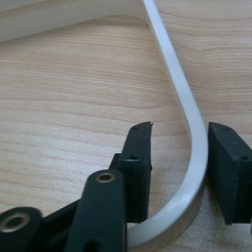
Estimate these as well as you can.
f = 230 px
1. Of point (231, 178) and point (162, 197), which lies nearer to the camera?
point (231, 178)
2. How far does the camera sit from point (59, 61)? Give it in mm. A rough figure will do.
174
3. please estimate depth for the bend at (195, 158)
Give it in mm. A rough figure will do.
76
4. farther from camera: point (226, 87) than point (204, 210)? Reply YES or NO.
YES
5. What's the distance from my viewpoint to point (40, 154)? Give it in mm. A rough figure will do.
137
